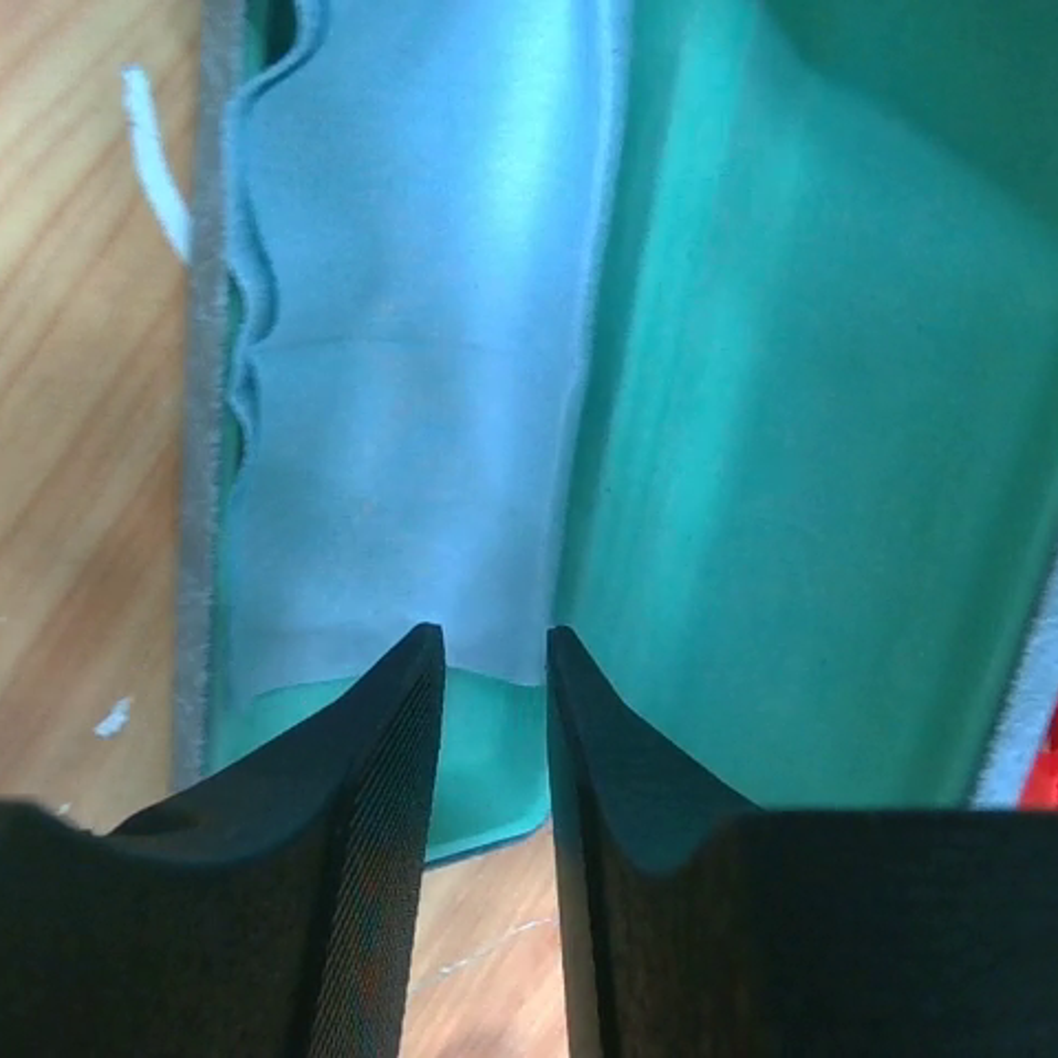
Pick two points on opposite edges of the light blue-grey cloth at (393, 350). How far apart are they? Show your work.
Physical size ≈ 5.2 cm
Endpoints: (235, 350), (588, 352)
Apparent size = √((588 - 235)² + (352 - 350)²) = 353 px
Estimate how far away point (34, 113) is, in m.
0.106
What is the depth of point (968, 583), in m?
0.111
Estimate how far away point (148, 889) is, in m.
0.043
